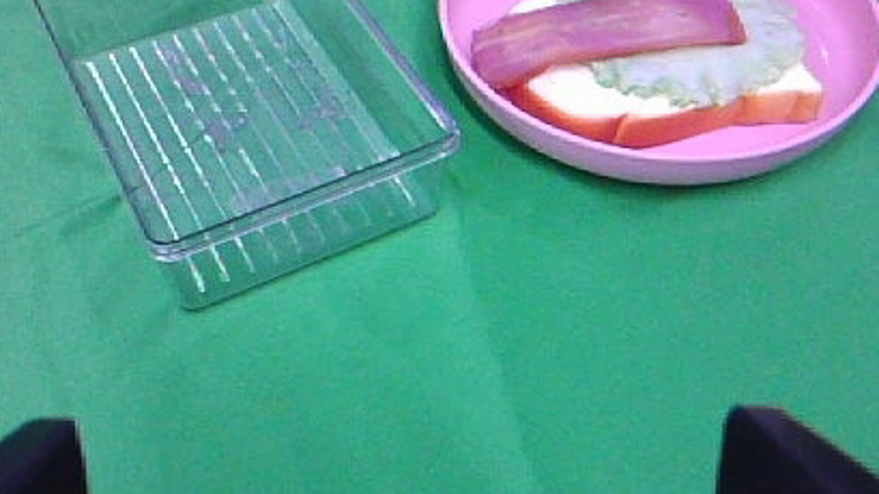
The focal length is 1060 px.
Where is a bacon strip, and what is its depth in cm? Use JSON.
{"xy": [519, 46], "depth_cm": 50.4}
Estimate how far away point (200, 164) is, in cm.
48.8
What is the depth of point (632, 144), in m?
0.486
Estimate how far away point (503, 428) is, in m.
0.399
